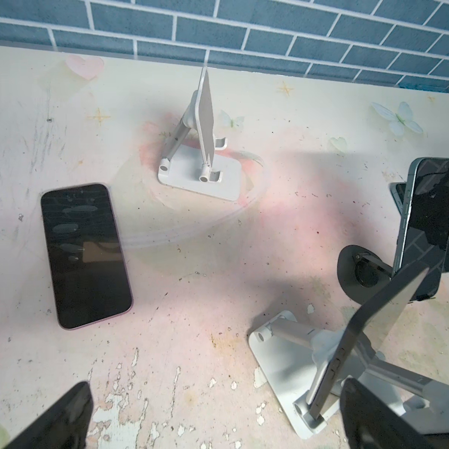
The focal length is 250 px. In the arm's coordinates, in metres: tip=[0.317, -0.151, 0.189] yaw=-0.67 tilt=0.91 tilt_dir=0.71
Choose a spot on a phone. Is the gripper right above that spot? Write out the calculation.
Phone: at (90, 283)
Where the gripper would land: (167, 376)
Gap right in the image ≈ -0.087 m
Gap up in the image ≈ 0.084 m
Image right, in the arm's axes = (cos(yaw), sin(yaw)) = (cos(-0.67), sin(-0.67)) = (0.784, -0.621)
Image up, in the arm's axes = (-sin(yaw), cos(yaw)) = (0.621, 0.784)
Move = gap right × image right + gap up × image up = -0.087 × (0.784, -0.621) + 0.084 × (0.621, 0.784) = (-0.016, 0.120) m
Target = tip + move = (0.317, -0.151) + (-0.016, 0.120) = (0.301, -0.031) m
Length of the move = √((-0.016)² + 0.120²) = 0.121 m
Lined up (within 0.02 m)? 0.121 ≥ 0.02, so no
